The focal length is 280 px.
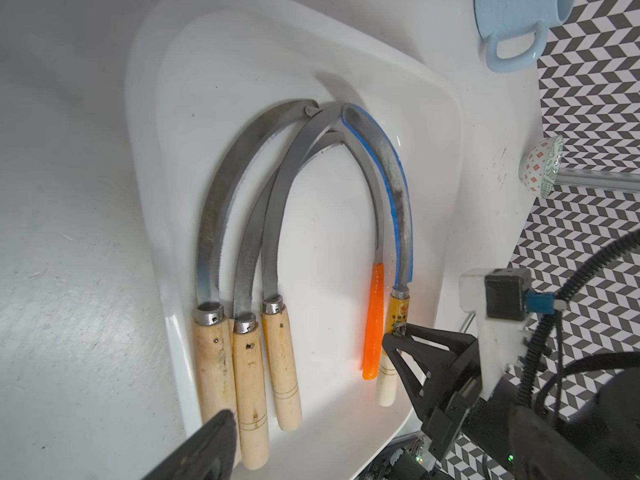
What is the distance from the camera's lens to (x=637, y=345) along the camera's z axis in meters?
0.521

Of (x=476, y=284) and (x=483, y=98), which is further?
(x=483, y=98)

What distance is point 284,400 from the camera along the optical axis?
0.258m

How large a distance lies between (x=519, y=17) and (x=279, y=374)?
1.364 feet

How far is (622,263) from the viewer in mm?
569

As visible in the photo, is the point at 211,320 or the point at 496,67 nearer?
the point at 211,320

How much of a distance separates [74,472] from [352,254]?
0.252 m

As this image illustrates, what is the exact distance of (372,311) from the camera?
32.8 cm

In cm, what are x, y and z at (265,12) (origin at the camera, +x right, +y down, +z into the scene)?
(-2.2, -9.0, 12.8)

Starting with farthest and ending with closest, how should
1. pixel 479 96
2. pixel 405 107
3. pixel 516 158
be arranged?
pixel 516 158, pixel 479 96, pixel 405 107

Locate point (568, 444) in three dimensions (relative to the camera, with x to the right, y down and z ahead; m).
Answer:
(0.065, 0.050, 0.062)

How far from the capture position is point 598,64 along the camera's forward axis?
1.415ft

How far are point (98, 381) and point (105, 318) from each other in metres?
0.039

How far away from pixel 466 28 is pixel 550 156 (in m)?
0.330

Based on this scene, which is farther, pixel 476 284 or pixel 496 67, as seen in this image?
pixel 496 67

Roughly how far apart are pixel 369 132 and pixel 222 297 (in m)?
0.168

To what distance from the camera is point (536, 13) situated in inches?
10.70

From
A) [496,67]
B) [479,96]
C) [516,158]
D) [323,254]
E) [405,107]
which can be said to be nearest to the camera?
[405,107]

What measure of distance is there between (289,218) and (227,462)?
17.3 centimetres

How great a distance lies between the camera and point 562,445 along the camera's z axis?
6.2cm

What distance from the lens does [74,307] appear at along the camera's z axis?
0.562 feet

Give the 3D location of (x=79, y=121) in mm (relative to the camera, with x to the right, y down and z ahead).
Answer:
(-114, -53, 156)

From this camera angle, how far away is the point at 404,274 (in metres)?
0.266
